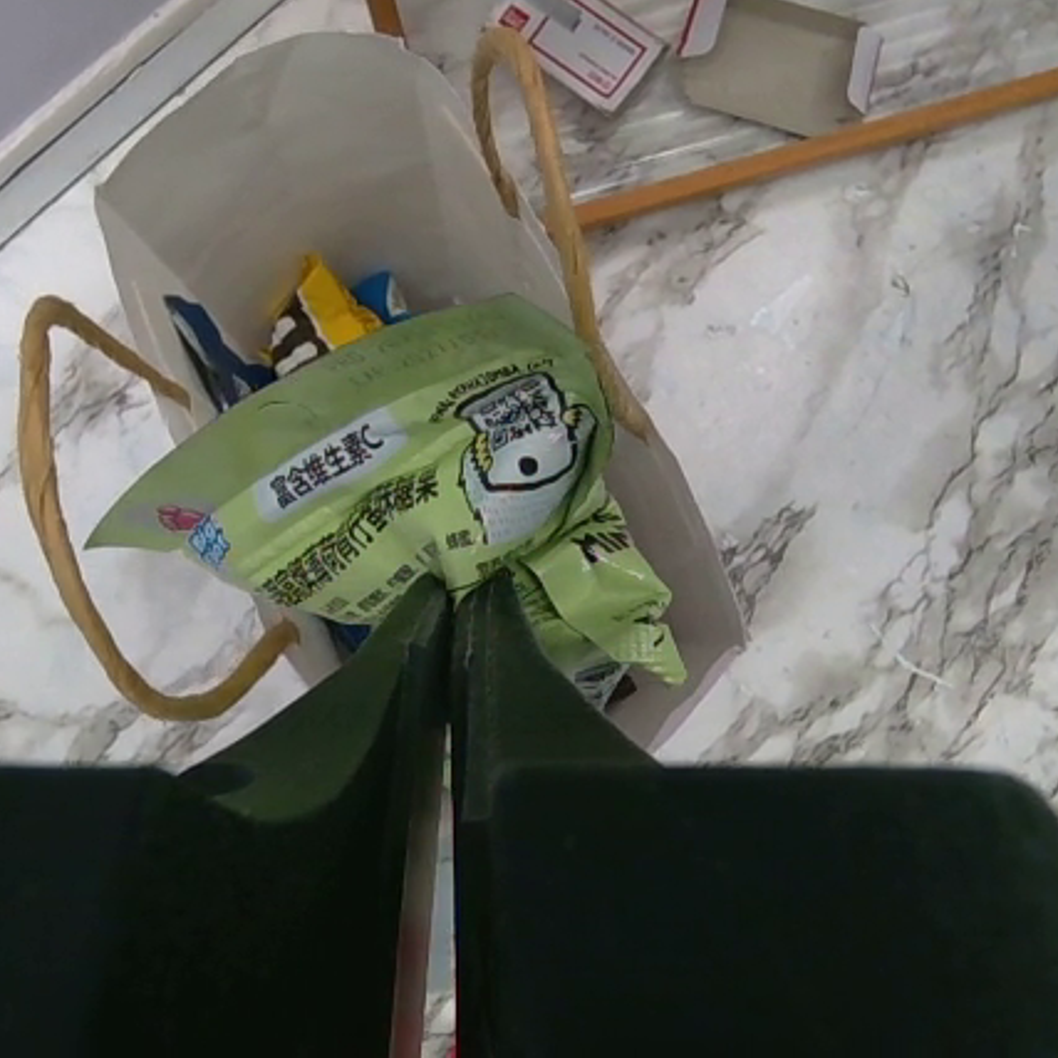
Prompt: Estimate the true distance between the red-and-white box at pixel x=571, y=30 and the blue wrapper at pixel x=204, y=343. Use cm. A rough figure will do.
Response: 24 cm

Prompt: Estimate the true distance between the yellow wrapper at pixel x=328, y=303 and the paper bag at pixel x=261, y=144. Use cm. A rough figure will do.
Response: 7 cm

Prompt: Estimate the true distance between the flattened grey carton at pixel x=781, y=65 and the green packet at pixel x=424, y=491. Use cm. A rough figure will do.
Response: 36 cm

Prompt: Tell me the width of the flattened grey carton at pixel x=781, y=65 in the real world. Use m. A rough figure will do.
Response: 0.05 m

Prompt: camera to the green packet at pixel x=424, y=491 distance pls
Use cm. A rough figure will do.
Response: 14 cm

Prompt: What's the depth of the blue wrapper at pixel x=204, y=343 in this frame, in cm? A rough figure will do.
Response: 24 cm

